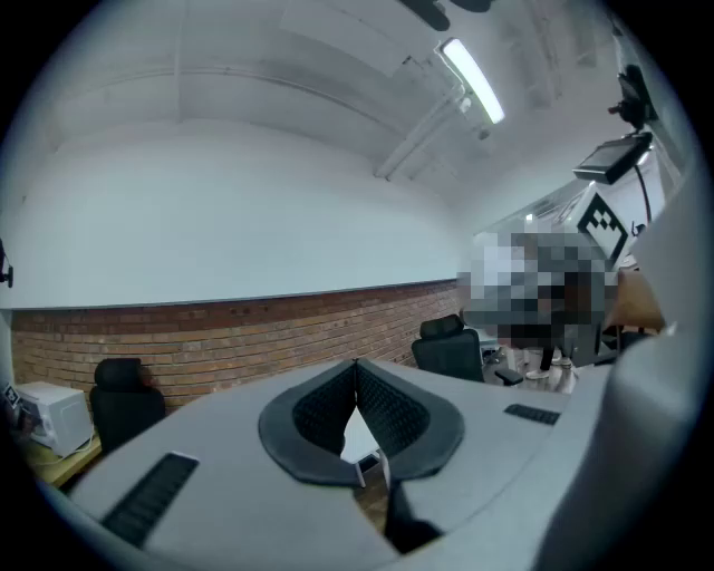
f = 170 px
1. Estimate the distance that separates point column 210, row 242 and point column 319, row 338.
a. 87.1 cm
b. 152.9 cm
a.
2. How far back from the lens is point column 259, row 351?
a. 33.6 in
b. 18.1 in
a.
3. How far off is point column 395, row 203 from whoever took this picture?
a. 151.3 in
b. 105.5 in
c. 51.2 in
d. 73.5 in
d.
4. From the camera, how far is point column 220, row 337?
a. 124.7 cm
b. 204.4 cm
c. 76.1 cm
c.
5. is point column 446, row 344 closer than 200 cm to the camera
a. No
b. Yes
b.
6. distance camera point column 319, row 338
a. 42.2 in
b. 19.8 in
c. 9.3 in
a.
